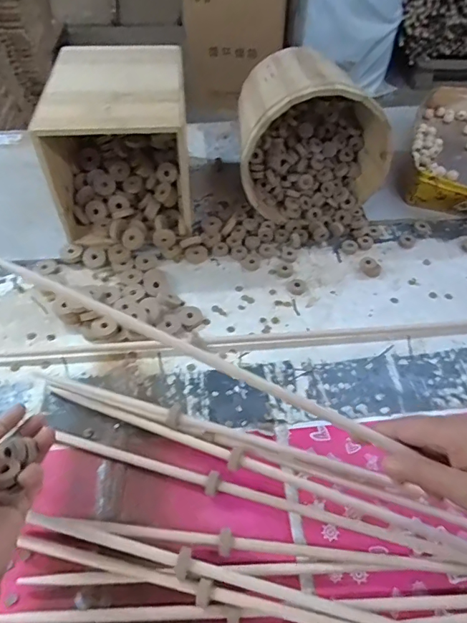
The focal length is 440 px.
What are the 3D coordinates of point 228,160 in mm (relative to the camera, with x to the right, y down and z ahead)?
(-11, -303, 890)

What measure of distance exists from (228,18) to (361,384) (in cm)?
191.5

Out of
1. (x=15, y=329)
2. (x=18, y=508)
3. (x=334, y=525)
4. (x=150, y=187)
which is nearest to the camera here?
(x=18, y=508)

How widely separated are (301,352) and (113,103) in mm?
430

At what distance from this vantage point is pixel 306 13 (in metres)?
1.998

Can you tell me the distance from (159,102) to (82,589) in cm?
58.8

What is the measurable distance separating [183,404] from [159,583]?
19.9 centimetres

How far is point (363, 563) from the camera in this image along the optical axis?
42.0cm

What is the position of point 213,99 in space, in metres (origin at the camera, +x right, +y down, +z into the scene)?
(-0.101, -1.052, 2.196)

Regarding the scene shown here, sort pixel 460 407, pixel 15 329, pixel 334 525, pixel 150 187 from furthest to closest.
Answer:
pixel 150 187 → pixel 15 329 → pixel 460 407 → pixel 334 525

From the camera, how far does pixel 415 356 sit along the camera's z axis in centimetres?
58.8

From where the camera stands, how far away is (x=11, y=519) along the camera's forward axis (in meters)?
0.354

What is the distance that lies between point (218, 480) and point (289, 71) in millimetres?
592

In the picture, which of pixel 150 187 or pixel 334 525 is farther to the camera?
pixel 150 187

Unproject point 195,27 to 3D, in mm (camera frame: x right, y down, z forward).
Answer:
(-168, -1269, 1981)

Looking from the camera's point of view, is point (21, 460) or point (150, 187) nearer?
point (21, 460)

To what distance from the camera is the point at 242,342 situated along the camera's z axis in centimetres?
60.7

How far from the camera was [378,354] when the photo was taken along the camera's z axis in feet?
1.947

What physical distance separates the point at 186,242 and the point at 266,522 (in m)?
0.432

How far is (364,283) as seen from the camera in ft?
2.222

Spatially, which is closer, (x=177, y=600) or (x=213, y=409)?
(x=177, y=600)

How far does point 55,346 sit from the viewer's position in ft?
1.967

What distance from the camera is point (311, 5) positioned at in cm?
196.2
